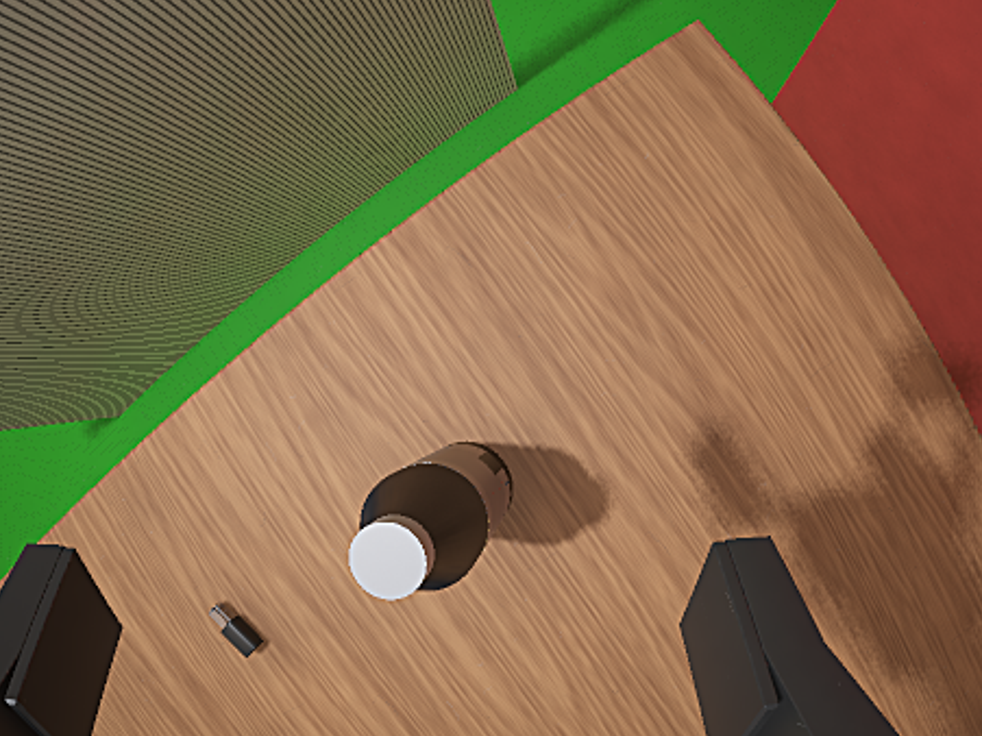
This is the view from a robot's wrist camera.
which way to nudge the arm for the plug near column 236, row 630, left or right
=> left
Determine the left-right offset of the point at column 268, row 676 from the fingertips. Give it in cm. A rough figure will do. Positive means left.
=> +12
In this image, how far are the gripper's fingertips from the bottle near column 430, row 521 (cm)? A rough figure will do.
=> 17
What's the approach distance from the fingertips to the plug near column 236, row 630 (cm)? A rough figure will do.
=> 19
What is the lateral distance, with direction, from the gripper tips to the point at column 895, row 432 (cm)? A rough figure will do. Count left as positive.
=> -28
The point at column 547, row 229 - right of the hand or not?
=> Yes
